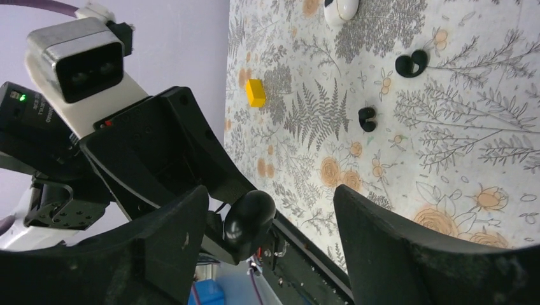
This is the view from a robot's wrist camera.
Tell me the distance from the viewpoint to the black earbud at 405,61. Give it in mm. 243 mm, roughly.
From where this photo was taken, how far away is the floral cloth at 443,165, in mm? 227 mm from the camera.
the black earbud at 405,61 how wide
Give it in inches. My estimate is 0.7 in.
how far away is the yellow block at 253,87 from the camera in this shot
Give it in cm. The depth is 52.4 cm.
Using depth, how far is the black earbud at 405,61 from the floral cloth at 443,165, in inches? 3.8 in
